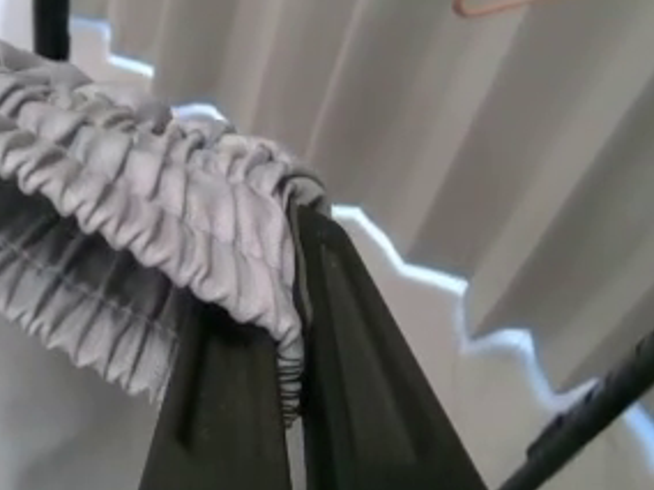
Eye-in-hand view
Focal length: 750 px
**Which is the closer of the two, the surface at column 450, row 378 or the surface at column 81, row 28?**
surface at column 450, row 378

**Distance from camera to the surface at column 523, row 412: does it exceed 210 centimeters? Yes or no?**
No

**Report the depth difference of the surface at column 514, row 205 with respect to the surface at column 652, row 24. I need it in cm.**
28

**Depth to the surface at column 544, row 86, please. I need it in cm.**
117

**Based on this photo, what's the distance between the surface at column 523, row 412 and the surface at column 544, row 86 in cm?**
55

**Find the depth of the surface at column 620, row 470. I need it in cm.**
132

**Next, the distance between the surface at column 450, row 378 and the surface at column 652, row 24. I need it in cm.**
64

